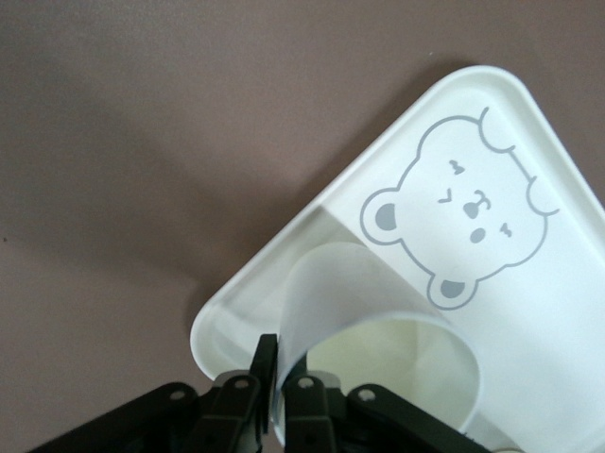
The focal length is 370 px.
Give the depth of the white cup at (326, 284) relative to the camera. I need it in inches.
about 5.9 in
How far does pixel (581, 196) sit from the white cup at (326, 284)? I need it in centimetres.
about 15.9 cm
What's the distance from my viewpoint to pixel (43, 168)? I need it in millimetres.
about 174 mm
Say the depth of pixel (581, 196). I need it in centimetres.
about 20.1 cm
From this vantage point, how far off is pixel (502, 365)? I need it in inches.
about 9.4 in
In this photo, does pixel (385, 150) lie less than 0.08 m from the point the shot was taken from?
no
